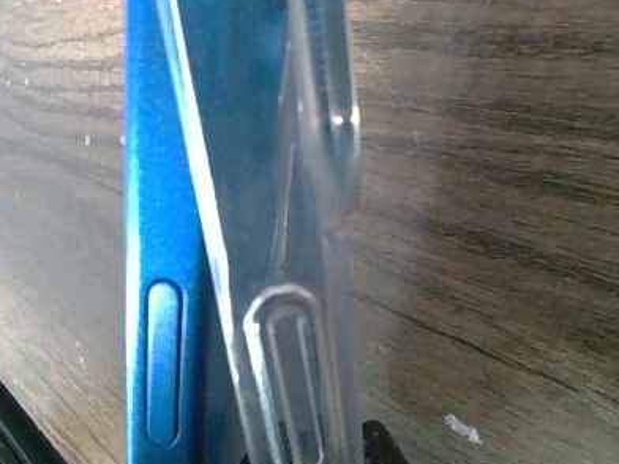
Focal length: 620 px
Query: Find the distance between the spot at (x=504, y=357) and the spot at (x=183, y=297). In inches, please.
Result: That's roughly 3.0 inches.
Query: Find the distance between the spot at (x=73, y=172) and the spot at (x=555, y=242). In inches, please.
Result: That's roughly 8.6 inches.
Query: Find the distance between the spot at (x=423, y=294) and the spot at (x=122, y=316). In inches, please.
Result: That's roughly 6.4 inches.
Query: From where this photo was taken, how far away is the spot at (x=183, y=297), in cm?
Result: The depth is 6.9 centimetres.
